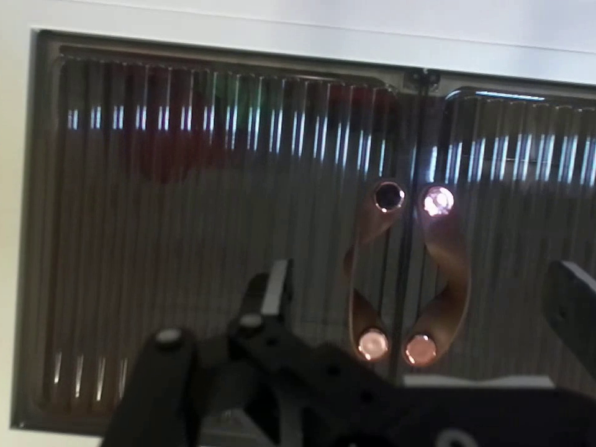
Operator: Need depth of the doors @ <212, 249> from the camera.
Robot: approximately 252 millimetres
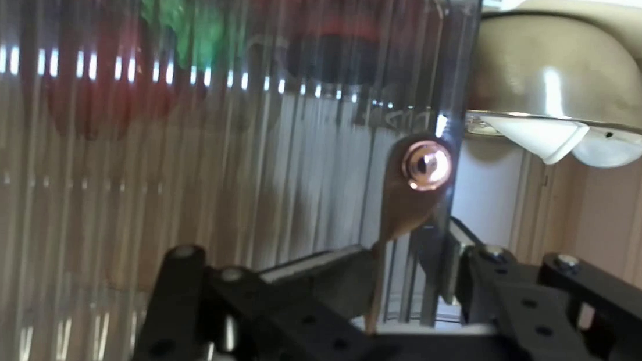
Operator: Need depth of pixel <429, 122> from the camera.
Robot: approximately 158 millimetres
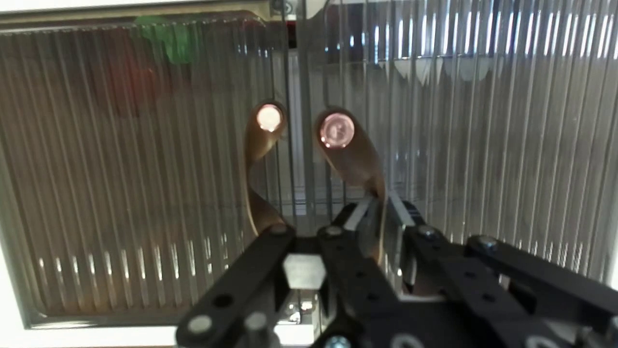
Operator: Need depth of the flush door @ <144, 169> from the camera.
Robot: approximately 241 millimetres
